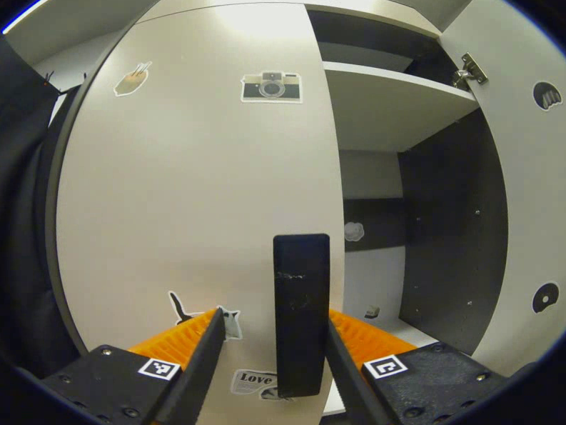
Q1. Estimate the distance from the camera to the shelf near (387, 103). Report lengths in m. Reply in plain English.
A1. The shelf near (387, 103) sits 0.237m from the camera.

Q2. Depth estimate for the spot at (295, 146), please. Report lengths in m. Reply in plain English.
A2. From the lens, the spot at (295, 146) is about 0.153m away.

Q3. Need the closer of the spot at (407, 147) and the spot at (450, 283) to the camera. Reply in plain English.
A3. From the camera's viewpoint, the closer of the spot at (407, 147) and the spot at (450, 283) is the spot at (450, 283).

Q4. Let me know the depth of the spot at (253, 185). Report lengths in m. Reply in plain English.
A4. The estimated depth of the spot at (253, 185) from the camera is 0.149m.

Q5. How far from the camera would you say the spot at (270, 273) is? Report lengths in m. Reply in plain English.
A5. In this image, the depth of the spot at (270, 273) is roughly 0.147m.

Q6. Where along the depth axis is the spot at (210, 316), counting from the camera? Report lengths in m. Reply in plain English.
A6. From where the picture was taken, the spot at (210, 316) is about 0.133m away.

Q7. distance the shelf near (387, 103) and the spot at (270, 273)
Report lengths in m. Reply in plain English.
A7. The shelf near (387, 103) and the spot at (270, 273) are 0.262m apart.

